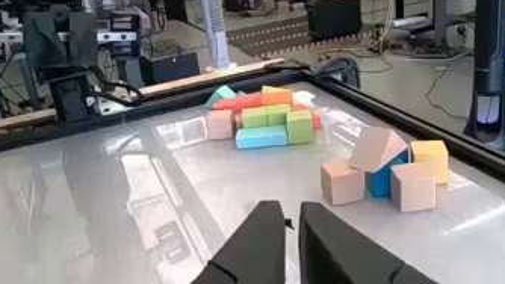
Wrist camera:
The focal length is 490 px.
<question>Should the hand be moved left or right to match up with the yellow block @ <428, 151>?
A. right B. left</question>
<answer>A. right</answer>
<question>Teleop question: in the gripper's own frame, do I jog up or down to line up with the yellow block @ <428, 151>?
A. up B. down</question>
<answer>B. down</answer>
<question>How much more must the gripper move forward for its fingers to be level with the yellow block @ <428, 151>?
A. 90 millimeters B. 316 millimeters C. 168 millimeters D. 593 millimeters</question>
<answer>B. 316 millimeters</answer>
